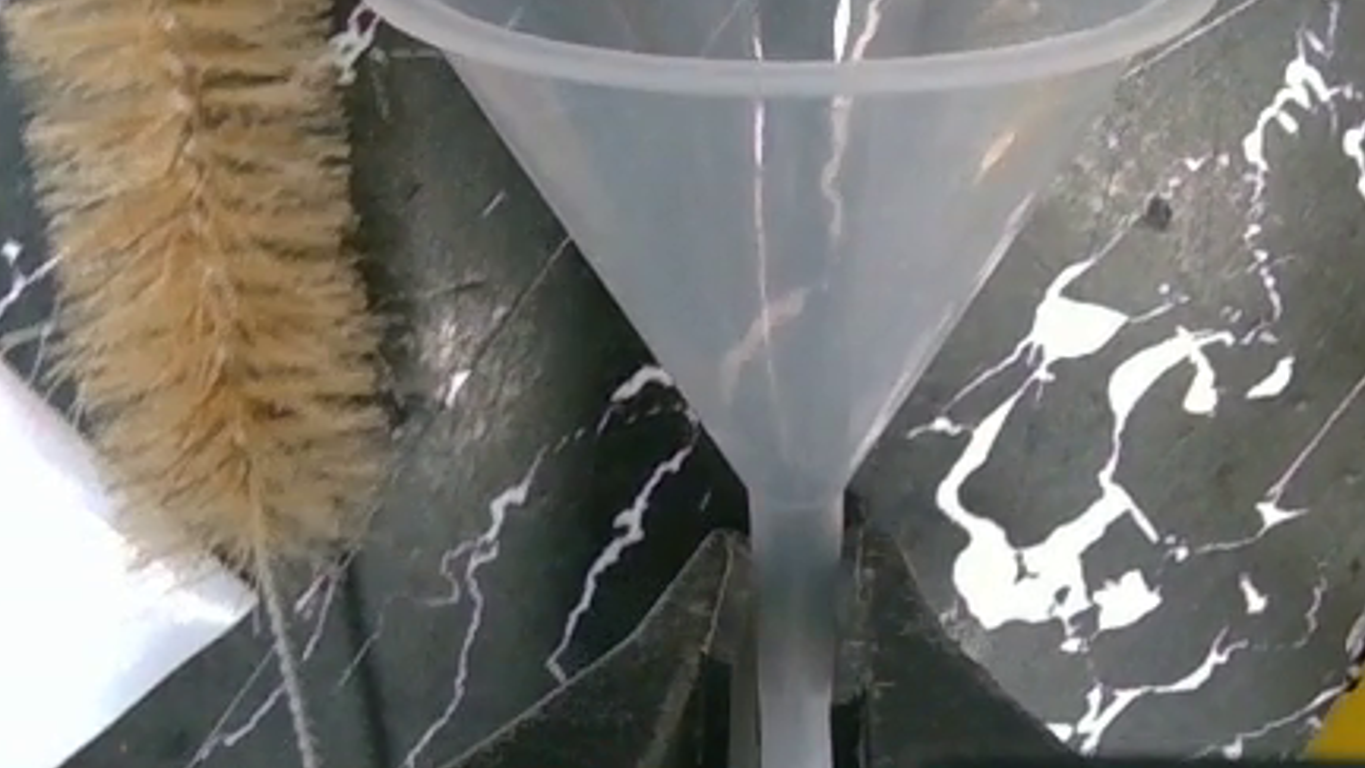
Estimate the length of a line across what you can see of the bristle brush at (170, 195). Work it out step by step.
Actual size ≈ 2.5 cm
Edges: (45, 220), (343, 162)
Size in pixels = sqrt((343 - 45)^2 + (220 - 162)^2) = 304 px
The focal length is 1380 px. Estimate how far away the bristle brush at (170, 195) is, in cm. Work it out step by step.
Distance = focal length * actual size / size in pixels = 1380 * 2.5 / 304 = 11.3 cm
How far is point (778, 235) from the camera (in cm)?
10.0
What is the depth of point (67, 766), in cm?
15.0
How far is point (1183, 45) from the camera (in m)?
0.142
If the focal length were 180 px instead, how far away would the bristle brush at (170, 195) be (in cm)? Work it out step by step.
Distance = focal length * actual size / size in pixels = 180 * 2.5 / 304 = 1.5 cm
